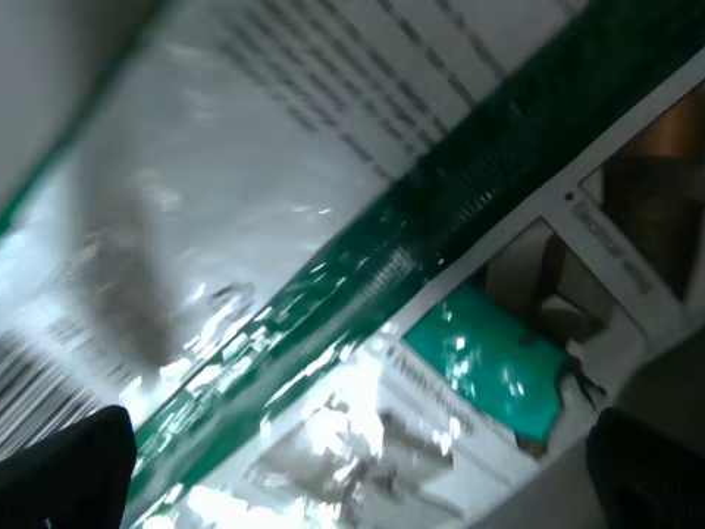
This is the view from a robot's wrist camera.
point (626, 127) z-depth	10 cm
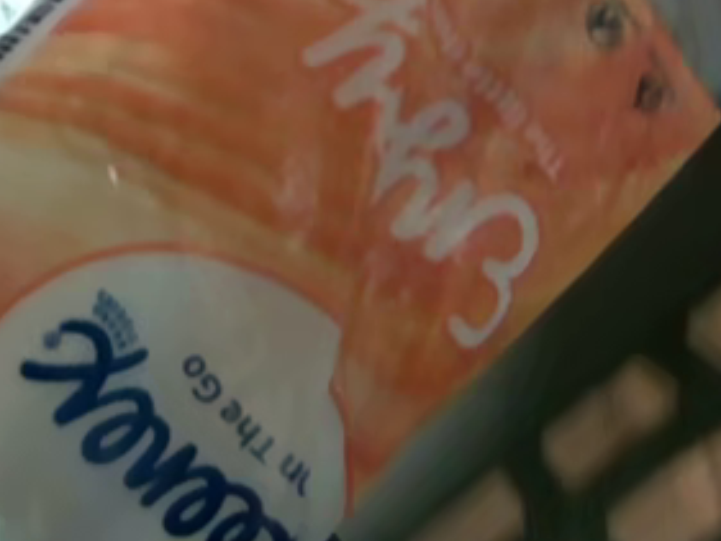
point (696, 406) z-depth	17 cm
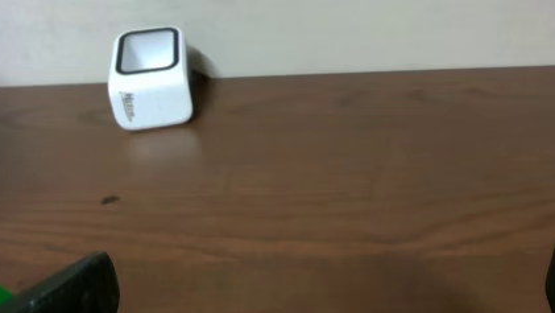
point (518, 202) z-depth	34 cm
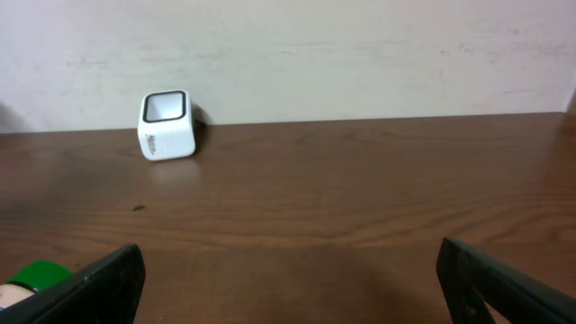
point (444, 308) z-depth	25 cm
